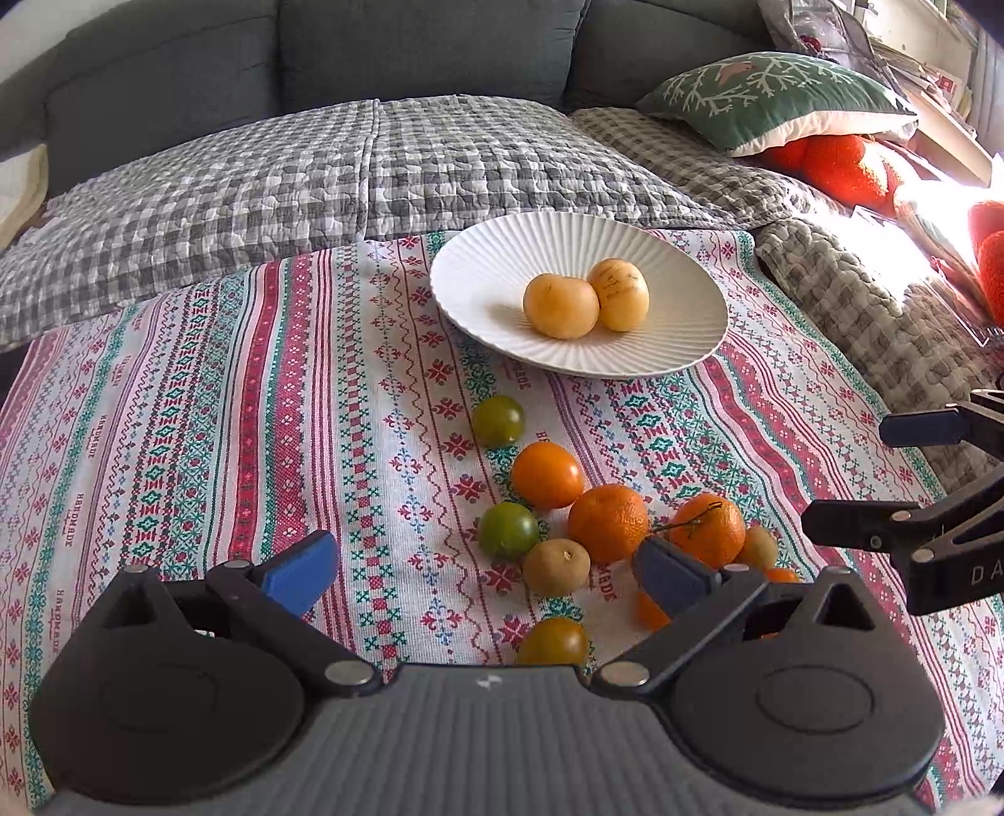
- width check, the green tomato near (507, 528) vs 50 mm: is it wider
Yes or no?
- no
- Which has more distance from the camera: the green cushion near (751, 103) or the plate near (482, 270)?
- The more distant is the green cushion.
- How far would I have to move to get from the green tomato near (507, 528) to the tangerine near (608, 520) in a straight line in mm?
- 45 mm or so.
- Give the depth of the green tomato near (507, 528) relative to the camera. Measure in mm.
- I'd estimate 206 mm.
